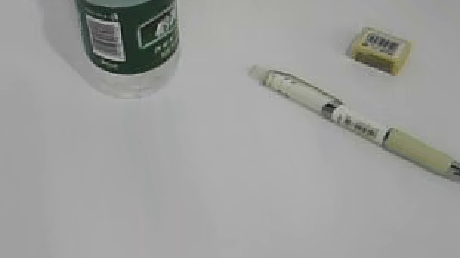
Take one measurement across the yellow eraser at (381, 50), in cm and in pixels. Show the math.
True size ≈ 3.4 cm
Endpoints: (354, 40), (405, 59)
Size in pixels = √((405 - 354)² + (59 - 40)²) = 54 px
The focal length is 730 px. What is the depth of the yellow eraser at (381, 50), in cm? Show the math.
Depth = focal length × true size / size in pixels = 730 × 3.4 / 54 = 46.0 cm
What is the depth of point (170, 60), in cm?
44.7
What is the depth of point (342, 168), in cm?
41.8
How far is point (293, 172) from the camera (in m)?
0.417
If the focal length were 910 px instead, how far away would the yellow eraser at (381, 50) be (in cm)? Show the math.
Depth = focal length × true size / size in pixels = 910 × 3.4 / 54 = 57.3 cm
